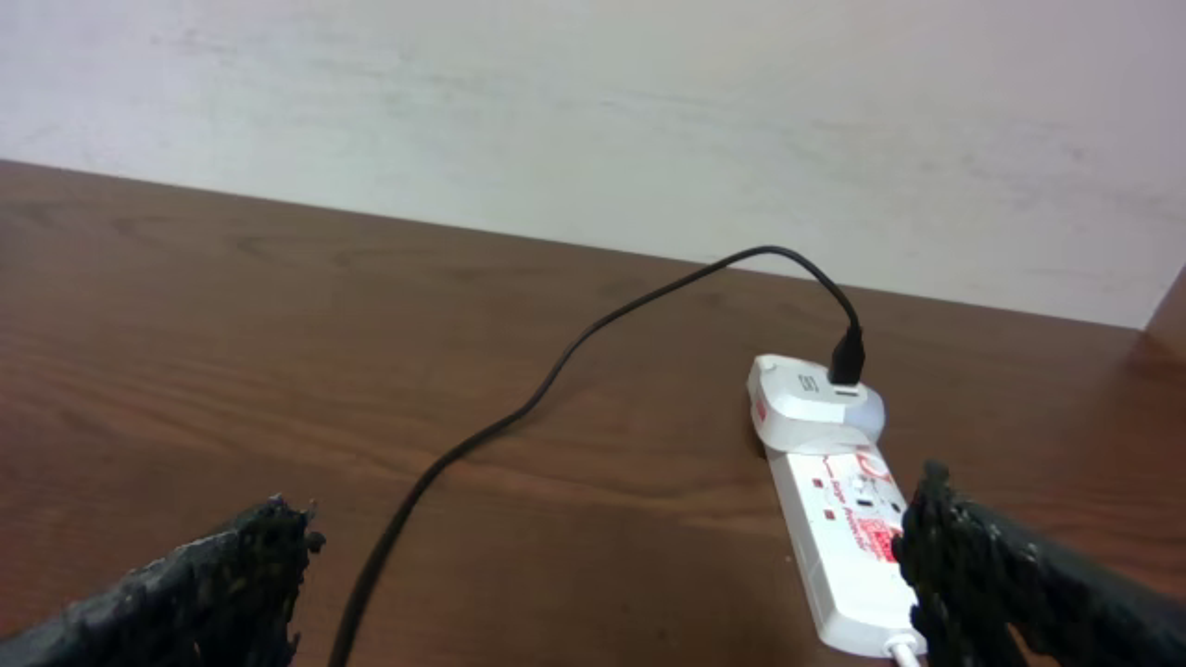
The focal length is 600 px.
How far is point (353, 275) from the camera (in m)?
0.515
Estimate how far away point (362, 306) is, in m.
0.471
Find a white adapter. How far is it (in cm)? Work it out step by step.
Pixel: (818, 417)
Edges: (786, 521), (902, 494)
Apparent size = √((902 − 786)² + (521 − 494)²) = 119 px
Real size ≈ 6.0 cm
Depth = focal length × real size ÷ apparent size = 600 × 6.0 ÷ 119 = 30.3 cm
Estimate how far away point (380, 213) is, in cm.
62.2
